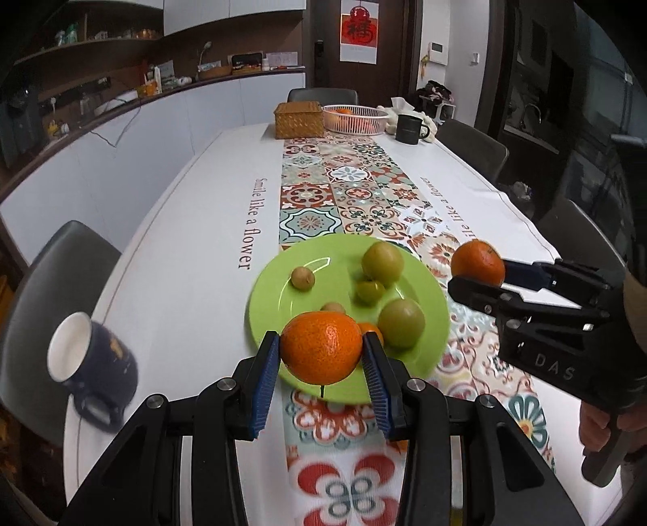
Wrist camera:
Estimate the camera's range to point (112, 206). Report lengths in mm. 751 mm.
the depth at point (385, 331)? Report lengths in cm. 22.1 cm.
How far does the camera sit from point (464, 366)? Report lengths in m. 0.223 m.
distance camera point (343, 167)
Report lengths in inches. 21.2 in.
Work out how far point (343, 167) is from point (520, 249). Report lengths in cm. 42.4 cm.
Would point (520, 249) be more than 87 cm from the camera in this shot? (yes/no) No.
